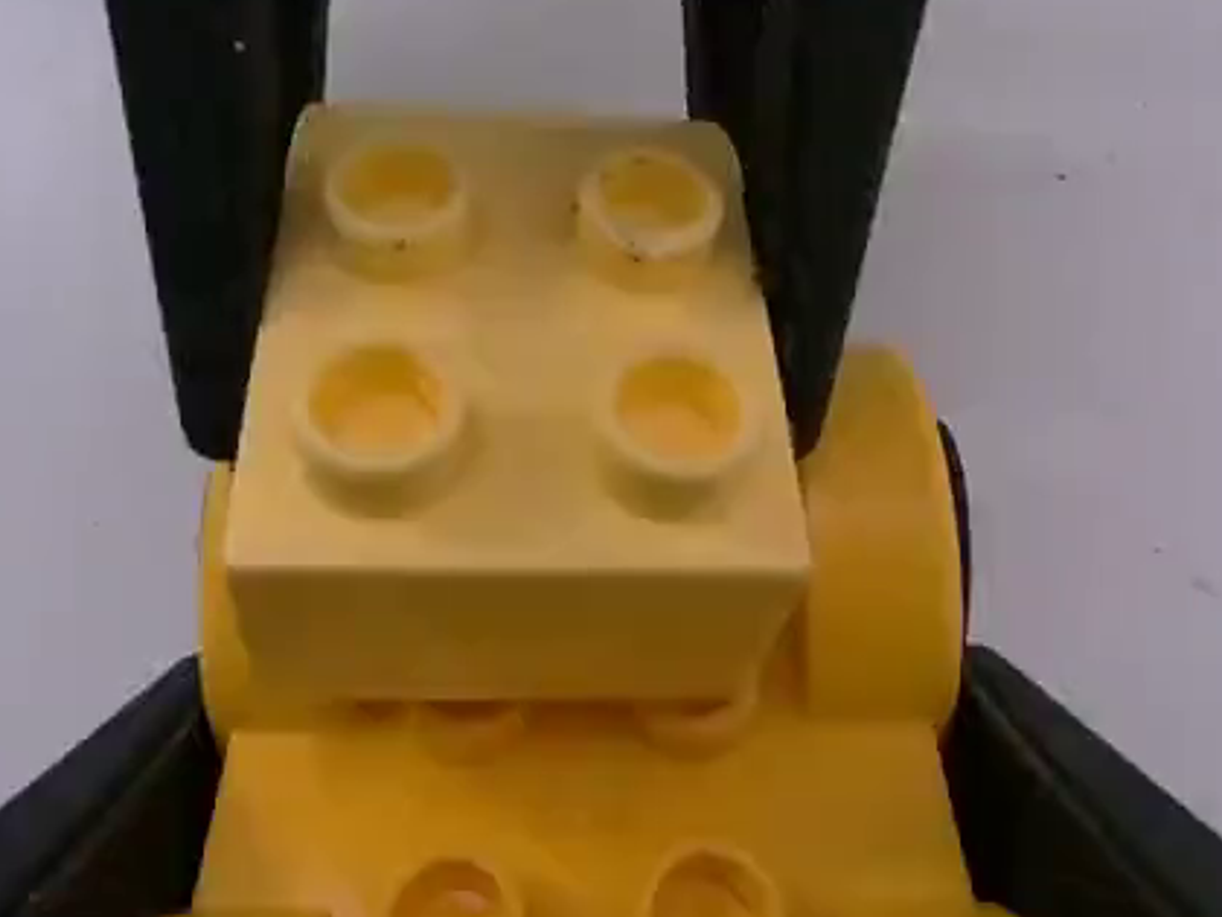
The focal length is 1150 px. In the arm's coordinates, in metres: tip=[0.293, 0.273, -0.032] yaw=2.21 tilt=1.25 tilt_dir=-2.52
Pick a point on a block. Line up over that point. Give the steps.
Block: at (513, 487)
Spot straight below the gripper: (599, 717)
Gap right in the picture ~ -0.006 m
Gap up in the picture ~ -0.002 m
Picture right, in the arm's axes = (cos(yaw), sin(yaw)) = (cos(2.21), sin(2.21)) = (-0.597, 0.803)
Picture up, in the arm's axes = (-sin(yaw), cos(yaw)) = (-0.803, -0.597)
Move = gap right * picture right + gap up * picture up = -0.006 * (-0.597, 0.803) + (-0.002) * (-0.803, -0.597) = (0.005, -0.004) m
New position = tip + move = (0.293, 0.273) + (0.005, -0.004) = (0.298, 0.269) m
Length of the move = sqrt(0.005**2 + (-0.004)**2) = 0.006 m
Lined up to begin with (within 0.02 m)? 0.006 < 0.02, so yes
